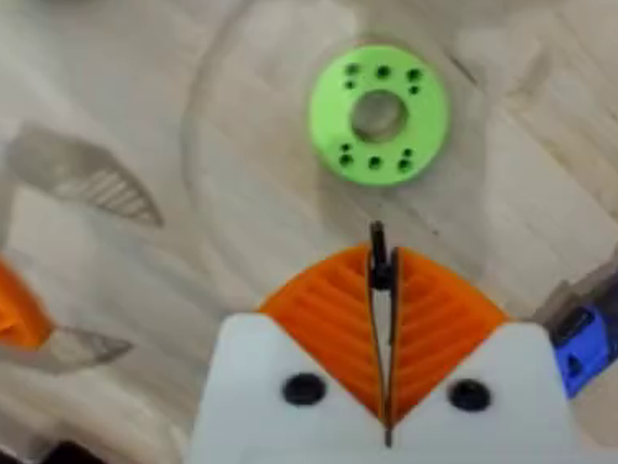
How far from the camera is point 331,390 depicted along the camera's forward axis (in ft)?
0.47

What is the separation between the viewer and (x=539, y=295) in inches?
17.21

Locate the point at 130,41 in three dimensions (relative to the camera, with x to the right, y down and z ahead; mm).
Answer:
(-109, -117, 384)

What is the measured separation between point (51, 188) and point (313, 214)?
0.17 metres

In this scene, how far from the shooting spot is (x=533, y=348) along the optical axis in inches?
5.78

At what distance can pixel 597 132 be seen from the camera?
15.50 inches

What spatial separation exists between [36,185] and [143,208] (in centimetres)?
6.9

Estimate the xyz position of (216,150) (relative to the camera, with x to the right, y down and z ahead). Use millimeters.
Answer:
(-60, -54, 406)

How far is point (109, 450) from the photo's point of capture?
495 millimetres

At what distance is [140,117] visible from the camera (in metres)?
0.40

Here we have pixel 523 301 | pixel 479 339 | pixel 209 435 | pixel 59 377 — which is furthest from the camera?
pixel 59 377

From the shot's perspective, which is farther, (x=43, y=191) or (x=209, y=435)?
(x=43, y=191)

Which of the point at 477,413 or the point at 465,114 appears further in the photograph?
the point at 465,114

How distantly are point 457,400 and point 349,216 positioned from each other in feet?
0.94

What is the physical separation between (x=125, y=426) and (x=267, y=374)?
38.3 centimetres

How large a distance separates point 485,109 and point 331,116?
0.345ft

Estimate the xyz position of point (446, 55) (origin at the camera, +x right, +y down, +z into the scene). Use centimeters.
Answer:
(8.8, -11.4, 38.0)

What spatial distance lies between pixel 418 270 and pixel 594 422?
15.30 inches

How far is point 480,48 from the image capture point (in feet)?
1.24

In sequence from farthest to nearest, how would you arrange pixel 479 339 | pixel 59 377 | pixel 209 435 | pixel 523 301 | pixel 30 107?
pixel 59 377 → pixel 523 301 → pixel 30 107 → pixel 479 339 → pixel 209 435

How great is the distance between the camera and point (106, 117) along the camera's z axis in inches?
15.80

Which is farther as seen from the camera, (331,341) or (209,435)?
(331,341)

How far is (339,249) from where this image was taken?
42.9 centimetres
